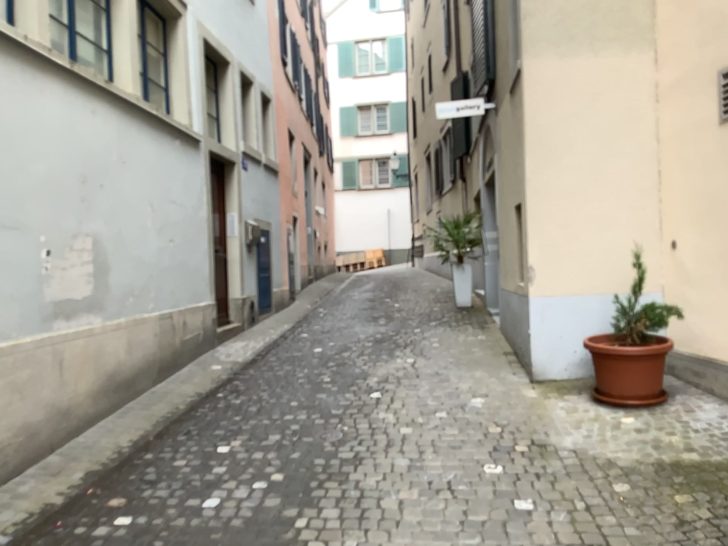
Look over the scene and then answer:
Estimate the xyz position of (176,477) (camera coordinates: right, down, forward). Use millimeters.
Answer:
(-1025, 1154, 3350)

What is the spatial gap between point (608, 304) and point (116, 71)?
4295 millimetres

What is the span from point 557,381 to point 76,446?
3559 mm

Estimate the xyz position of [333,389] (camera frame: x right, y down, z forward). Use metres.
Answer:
(-0.21, 0.98, 4.98)

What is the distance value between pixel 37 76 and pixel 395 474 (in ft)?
10.8

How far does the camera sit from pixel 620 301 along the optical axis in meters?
4.46

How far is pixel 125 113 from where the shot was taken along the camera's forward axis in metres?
4.80

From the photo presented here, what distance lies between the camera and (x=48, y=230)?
3.81 metres

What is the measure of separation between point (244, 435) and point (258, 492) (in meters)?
0.89

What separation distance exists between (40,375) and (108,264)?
1086mm

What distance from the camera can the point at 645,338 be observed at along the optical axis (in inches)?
168

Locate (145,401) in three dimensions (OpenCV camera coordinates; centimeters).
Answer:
(-171, 103, 478)

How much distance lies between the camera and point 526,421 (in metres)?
4.02

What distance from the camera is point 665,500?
288cm

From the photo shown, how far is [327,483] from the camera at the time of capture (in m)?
3.22

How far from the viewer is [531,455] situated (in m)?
3.46

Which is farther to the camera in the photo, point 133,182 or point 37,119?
point 133,182

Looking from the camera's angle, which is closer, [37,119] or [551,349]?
[37,119]

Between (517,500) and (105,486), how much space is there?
2.21 m

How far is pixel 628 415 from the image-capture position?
397 centimetres
